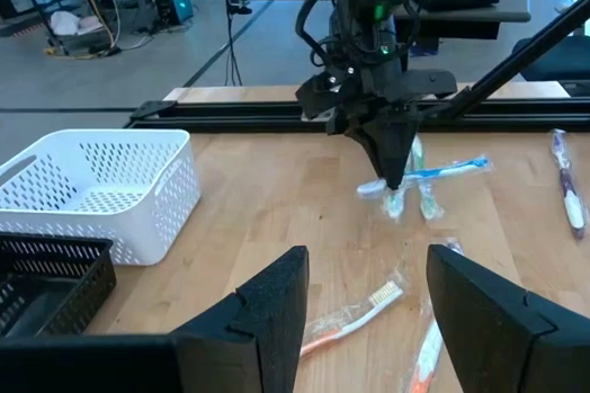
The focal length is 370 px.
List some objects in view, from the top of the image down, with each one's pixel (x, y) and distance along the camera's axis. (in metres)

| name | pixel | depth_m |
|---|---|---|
| wrapped toothbrush | [578, 217] | 0.382 |
| wrapped toothbrush | [329, 329] | 0.312 |
| wrapped toothbrush | [426, 363] | 0.282 |

